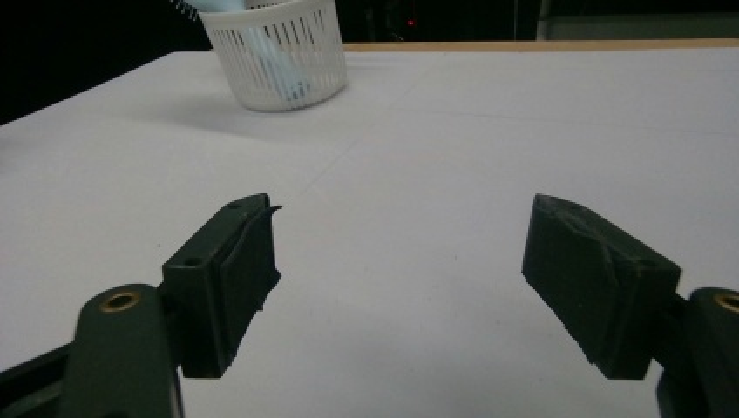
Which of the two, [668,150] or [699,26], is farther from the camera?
[699,26]

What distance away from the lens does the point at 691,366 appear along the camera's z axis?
0.060 m

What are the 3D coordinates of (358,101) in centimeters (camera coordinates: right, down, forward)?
(-1.0, -10.1, 35.9)

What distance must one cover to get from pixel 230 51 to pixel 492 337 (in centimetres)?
32.5

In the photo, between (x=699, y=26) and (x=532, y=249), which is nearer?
(x=532, y=249)

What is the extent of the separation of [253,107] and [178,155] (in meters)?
0.089

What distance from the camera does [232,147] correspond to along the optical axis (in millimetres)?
327

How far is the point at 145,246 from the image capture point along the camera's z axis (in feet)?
0.781

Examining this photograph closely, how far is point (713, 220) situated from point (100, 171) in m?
0.435

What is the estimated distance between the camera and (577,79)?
0.319m

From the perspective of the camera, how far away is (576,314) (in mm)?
80

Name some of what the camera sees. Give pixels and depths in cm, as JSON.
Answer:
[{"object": "brush handle", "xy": [272, 60], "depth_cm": 33.1}]

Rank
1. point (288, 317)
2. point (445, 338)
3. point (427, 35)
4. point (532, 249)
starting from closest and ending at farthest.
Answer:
point (532, 249) < point (445, 338) < point (288, 317) < point (427, 35)

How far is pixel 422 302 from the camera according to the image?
6.82 inches

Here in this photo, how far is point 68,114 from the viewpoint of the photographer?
0.483 metres

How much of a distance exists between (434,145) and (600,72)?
17.2cm

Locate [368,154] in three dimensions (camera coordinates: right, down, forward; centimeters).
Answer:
(0.0, -4.0, 28.1)

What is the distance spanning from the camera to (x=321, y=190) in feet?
0.831
